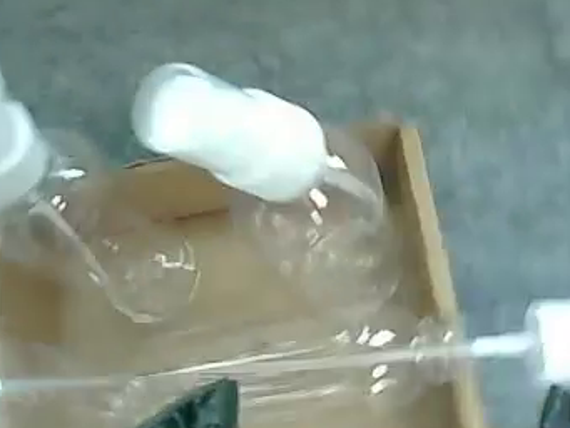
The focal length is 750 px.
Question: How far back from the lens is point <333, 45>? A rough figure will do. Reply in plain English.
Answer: I'd say 313 mm.

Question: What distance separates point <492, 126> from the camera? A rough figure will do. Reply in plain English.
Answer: That's 284 mm.

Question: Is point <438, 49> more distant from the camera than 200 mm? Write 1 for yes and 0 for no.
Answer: 1

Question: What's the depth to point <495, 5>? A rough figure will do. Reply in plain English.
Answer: I'd estimate 303 mm.

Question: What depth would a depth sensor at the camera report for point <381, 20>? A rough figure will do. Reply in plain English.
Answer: Approximately 312 mm.

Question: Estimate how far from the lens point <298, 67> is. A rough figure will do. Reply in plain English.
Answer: It's about 313 mm away.

